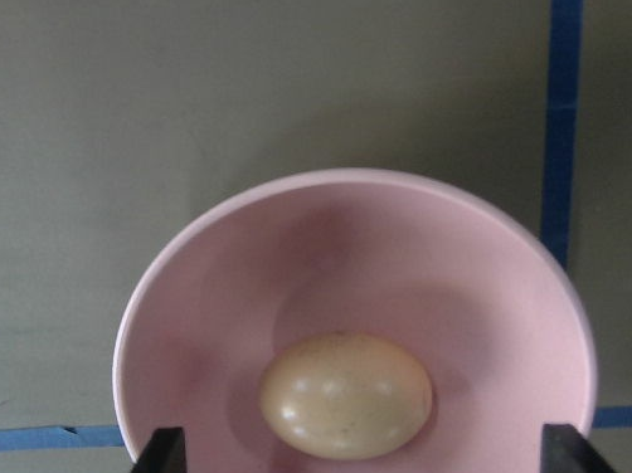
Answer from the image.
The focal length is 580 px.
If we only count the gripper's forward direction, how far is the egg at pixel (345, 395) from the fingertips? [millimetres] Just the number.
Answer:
29
